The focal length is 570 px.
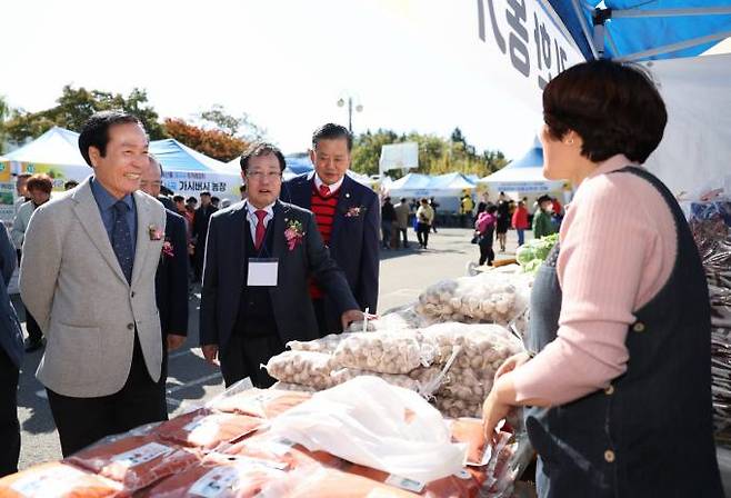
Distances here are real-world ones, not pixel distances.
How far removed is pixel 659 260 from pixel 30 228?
2.17 meters

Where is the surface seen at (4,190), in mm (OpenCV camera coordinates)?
(-6173, -999, 9773)

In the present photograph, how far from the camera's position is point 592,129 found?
3.91 ft

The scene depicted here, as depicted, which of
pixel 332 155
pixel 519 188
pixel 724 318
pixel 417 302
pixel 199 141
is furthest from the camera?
pixel 199 141

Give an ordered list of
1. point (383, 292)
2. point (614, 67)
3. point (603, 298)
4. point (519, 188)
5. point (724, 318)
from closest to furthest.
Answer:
point (603, 298), point (614, 67), point (724, 318), point (383, 292), point (519, 188)

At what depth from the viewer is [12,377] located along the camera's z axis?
2.54 meters

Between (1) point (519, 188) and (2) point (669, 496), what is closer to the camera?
(2) point (669, 496)

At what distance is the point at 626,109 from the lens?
1.18 meters

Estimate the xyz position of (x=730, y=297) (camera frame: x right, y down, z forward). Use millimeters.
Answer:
(1306, 173, 2043)

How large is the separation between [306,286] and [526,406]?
1.73 m

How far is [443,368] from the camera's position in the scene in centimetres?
182

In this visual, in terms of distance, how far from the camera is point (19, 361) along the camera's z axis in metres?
2.52

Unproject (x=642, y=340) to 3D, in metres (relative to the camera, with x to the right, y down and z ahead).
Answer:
(0.53, 0.17, 1.09)

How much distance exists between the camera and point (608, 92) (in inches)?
46.2

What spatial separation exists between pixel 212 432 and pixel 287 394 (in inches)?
12.7

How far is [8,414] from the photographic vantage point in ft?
8.23

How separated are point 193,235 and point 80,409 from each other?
9171mm

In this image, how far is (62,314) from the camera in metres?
2.20

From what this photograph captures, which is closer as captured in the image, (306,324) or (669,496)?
(669,496)

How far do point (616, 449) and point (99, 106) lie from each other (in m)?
41.6

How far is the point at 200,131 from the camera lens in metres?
45.0

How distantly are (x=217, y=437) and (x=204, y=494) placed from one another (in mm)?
287

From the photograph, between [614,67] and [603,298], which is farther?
[614,67]
